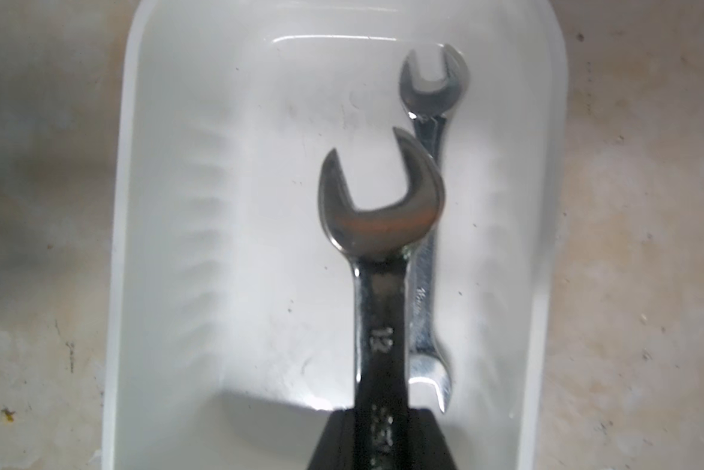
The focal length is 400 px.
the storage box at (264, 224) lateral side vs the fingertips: Left.
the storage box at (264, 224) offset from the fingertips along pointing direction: 12.7 centimeters.
